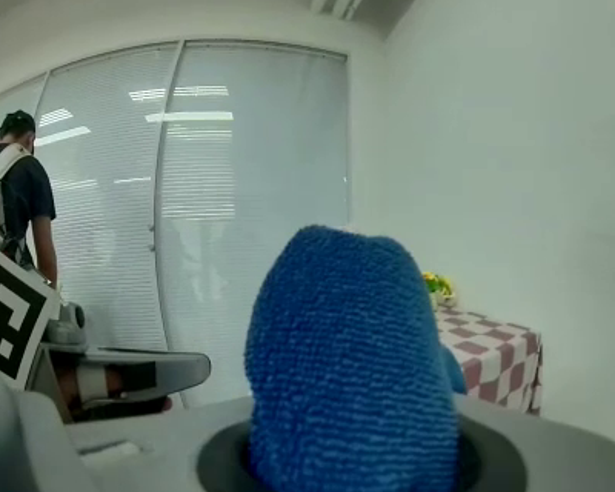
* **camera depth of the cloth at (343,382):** 0.06 metres
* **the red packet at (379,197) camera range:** not in this picture
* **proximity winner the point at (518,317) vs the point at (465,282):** the point at (518,317)
